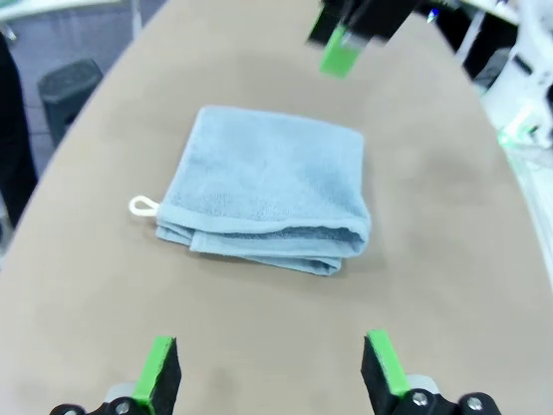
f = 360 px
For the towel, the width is 19.0 cm.
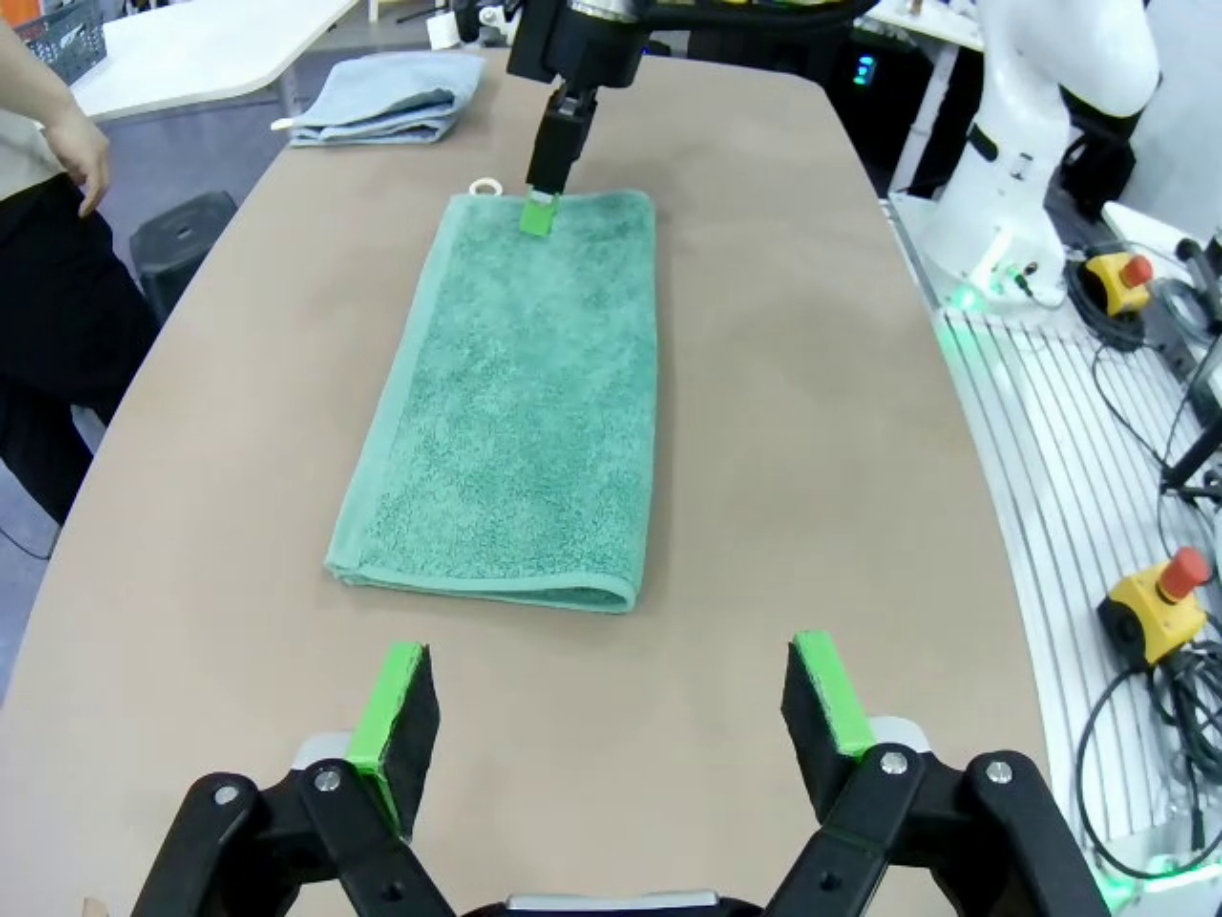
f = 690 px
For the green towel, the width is 17.0 cm.
